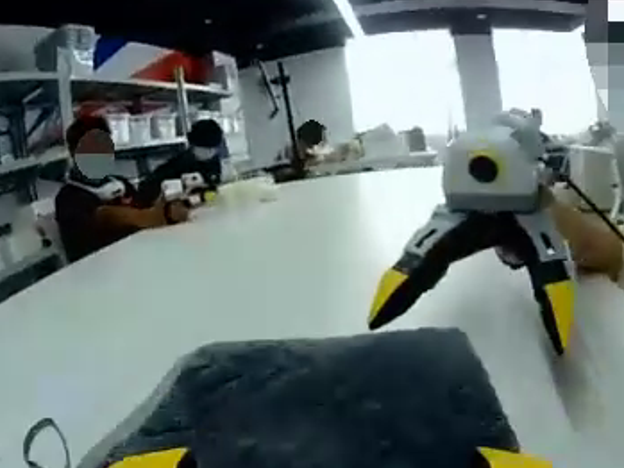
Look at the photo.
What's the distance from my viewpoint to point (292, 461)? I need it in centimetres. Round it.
About 13 centimetres from the camera.

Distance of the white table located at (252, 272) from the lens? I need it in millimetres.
The white table located at (252, 272) sits about 557 millimetres away.

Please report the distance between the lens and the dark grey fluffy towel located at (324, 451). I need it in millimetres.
The depth is 131 millimetres.

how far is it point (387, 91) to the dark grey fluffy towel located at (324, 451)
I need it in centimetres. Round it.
Just about 577 centimetres.

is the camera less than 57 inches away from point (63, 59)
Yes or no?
No

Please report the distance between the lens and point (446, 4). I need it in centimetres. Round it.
Somewhere near 424 centimetres.

